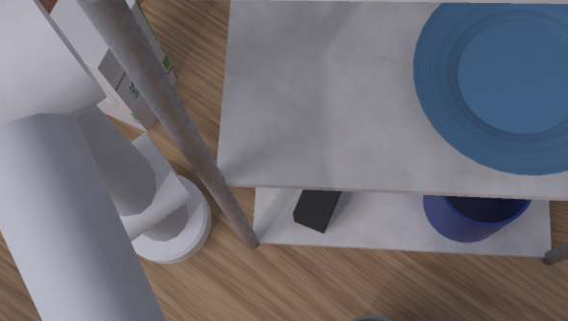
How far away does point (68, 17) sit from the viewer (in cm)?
63.1

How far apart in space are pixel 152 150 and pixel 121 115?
0.205 metres

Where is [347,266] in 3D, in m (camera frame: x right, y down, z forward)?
(0.070, 0.119, 0.743)

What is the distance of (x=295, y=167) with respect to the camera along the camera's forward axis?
0.482 m

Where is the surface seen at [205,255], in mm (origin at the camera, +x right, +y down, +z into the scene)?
(-90, 109, 755)

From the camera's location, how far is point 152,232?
66.9 cm

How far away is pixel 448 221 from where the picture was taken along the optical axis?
2.223 ft

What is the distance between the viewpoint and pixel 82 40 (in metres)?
0.624

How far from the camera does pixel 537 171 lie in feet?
1.495

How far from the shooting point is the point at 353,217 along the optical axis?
74.6 centimetres

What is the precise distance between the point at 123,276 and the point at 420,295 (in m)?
0.466

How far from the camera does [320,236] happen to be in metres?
0.742

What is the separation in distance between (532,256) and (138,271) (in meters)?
0.514

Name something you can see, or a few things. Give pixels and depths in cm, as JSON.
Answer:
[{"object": "plate", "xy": [526, 82], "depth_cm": 48.6}]
